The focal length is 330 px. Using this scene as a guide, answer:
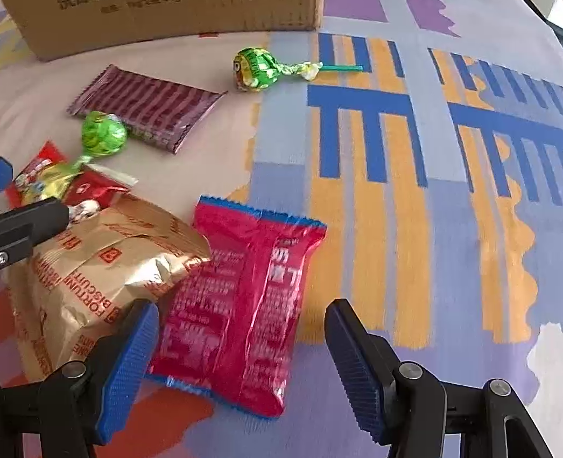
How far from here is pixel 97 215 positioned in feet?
0.39

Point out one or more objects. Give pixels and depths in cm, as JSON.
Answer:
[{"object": "gold biscuit bag", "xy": [108, 275], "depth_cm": 10.0}, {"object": "red candies", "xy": [86, 189], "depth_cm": 12.7}]

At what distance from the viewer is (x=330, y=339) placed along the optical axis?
11.0 cm

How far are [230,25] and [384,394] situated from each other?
0.22m

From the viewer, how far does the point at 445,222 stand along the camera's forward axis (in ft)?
0.47

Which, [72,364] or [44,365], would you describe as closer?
[72,364]

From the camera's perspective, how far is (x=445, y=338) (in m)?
0.12

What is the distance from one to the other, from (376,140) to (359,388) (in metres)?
0.12

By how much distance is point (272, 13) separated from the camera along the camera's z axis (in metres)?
0.18

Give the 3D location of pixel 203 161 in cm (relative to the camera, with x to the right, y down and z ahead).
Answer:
(-3.8, -3.3, 15.7)

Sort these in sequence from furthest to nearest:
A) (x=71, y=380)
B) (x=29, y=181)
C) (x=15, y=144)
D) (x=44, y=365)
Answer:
(x=15, y=144) → (x=29, y=181) → (x=44, y=365) → (x=71, y=380)

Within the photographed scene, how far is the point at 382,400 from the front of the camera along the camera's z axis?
7.0 centimetres

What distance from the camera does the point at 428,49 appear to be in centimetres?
19.3

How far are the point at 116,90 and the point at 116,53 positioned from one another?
0.05 m

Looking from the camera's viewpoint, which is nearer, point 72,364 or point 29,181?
point 72,364

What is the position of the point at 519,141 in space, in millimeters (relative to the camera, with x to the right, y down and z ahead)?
(151, -51, 163)

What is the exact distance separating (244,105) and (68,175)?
0.10 m

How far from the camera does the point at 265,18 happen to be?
18.5 centimetres
